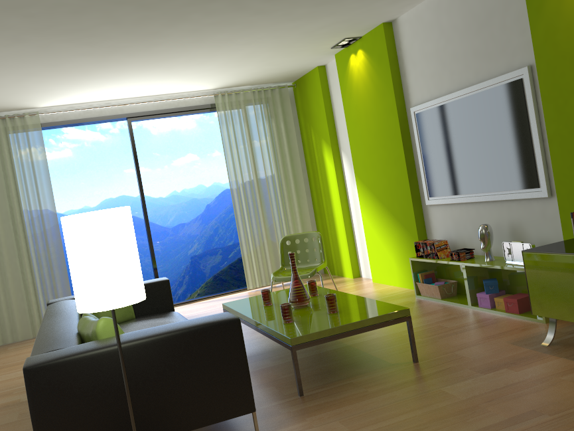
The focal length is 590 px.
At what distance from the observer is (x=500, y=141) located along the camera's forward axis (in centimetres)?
454

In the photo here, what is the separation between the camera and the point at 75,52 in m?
4.87

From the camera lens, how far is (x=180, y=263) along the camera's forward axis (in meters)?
13.6

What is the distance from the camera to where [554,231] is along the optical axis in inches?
167

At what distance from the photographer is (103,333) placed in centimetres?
292

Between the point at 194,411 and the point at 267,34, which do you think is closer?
the point at 194,411

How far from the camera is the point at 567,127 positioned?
3853 mm

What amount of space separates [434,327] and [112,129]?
1044cm

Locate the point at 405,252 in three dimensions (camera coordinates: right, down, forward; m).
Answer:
(1.20, 0.37, 6.01)

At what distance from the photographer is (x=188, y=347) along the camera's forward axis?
9.19ft

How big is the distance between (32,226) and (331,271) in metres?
3.75

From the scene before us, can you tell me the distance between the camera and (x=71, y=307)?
13.9 feet

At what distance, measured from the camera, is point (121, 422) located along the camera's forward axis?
106 inches

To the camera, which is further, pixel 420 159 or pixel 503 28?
pixel 420 159

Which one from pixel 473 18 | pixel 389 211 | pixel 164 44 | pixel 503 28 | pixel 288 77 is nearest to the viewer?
pixel 503 28

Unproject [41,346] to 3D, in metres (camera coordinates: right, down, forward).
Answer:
(-1.26, 0.67, 3.00)

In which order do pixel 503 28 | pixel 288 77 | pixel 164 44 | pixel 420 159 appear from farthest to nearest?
pixel 288 77 → pixel 420 159 → pixel 164 44 → pixel 503 28

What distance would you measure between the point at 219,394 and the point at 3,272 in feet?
15.7

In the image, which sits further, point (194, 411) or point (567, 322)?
point (567, 322)

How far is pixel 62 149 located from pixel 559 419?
12.0m

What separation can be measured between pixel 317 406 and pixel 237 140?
4.88 metres

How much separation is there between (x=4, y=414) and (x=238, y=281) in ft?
31.9

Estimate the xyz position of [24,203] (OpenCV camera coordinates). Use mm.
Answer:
(-3024, -137, 6703)
